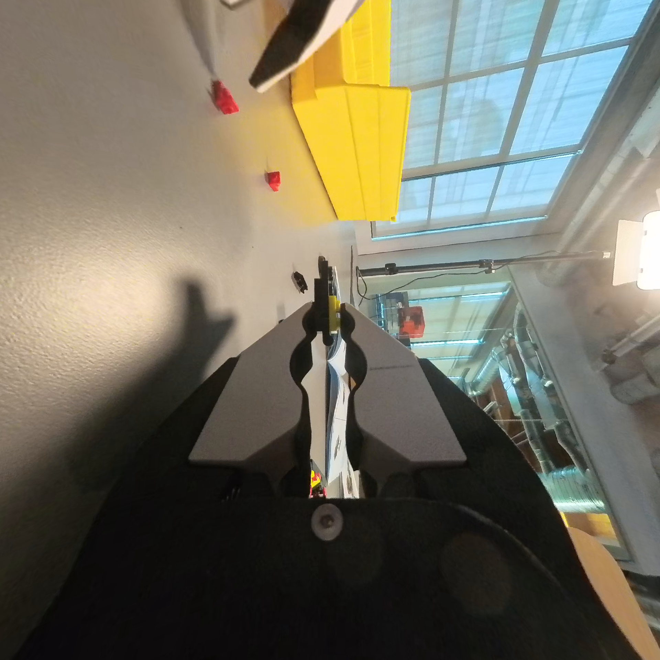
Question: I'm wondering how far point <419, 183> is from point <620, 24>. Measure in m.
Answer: 1.64 m

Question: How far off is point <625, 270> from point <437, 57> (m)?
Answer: 2.43 m

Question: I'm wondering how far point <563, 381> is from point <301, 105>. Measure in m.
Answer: 3.36 m

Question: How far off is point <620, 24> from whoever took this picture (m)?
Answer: 2.00 m

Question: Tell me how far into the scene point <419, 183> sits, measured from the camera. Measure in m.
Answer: 3.05 m

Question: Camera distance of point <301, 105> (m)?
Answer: 0.24 m

